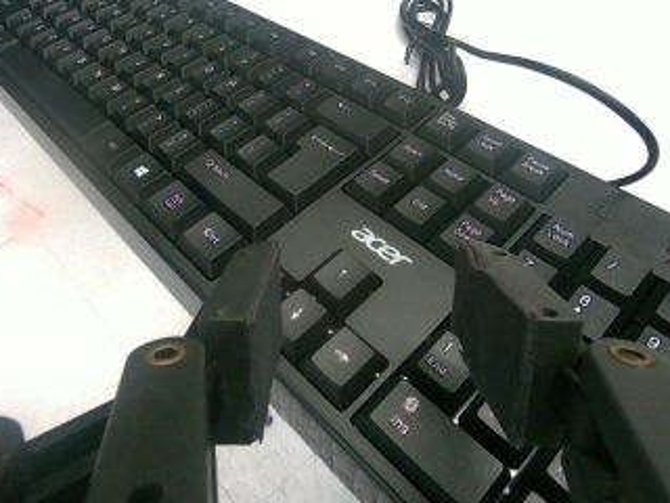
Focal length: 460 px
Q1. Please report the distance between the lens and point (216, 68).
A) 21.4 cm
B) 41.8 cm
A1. A

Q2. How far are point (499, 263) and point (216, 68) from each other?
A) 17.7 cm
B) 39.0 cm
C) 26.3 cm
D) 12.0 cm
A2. A

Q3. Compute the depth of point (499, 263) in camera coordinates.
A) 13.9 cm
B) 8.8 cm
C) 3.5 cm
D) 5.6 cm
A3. B

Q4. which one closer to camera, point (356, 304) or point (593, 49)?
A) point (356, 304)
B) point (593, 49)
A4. A

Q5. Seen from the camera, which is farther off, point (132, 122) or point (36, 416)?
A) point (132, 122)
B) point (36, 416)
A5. A

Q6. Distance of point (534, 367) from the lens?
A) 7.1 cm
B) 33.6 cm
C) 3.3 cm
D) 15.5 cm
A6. A

